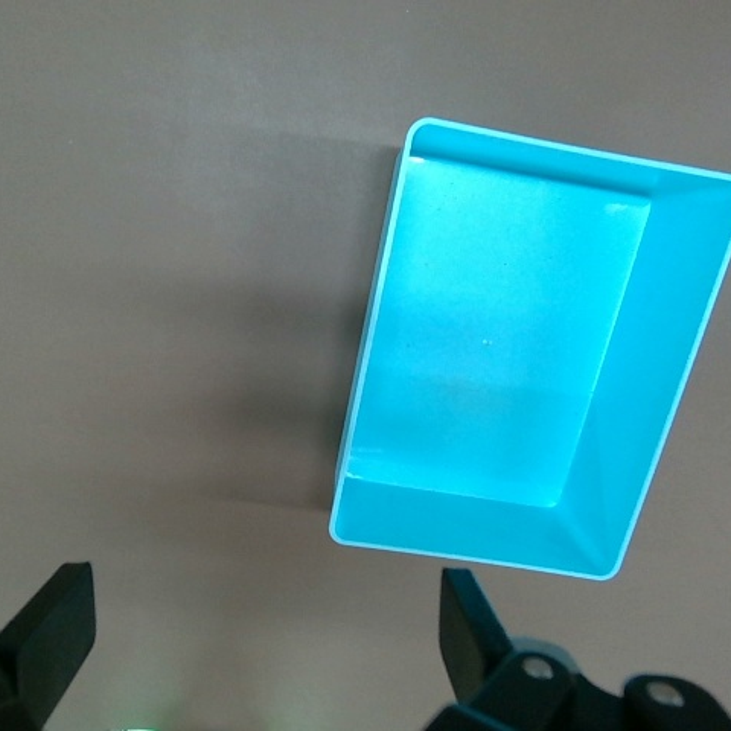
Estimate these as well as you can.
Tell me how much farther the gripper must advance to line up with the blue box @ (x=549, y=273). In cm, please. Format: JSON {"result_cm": 35.2}
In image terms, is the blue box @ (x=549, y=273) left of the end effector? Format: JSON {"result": false}
